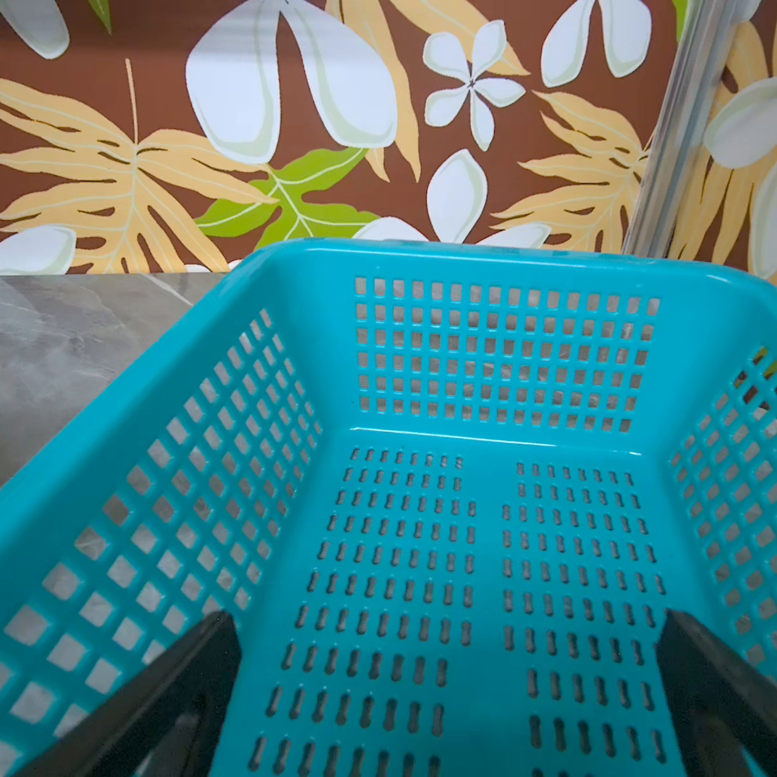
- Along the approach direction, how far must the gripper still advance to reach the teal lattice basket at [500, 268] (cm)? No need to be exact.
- 17 cm
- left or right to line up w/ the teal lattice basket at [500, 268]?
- Right
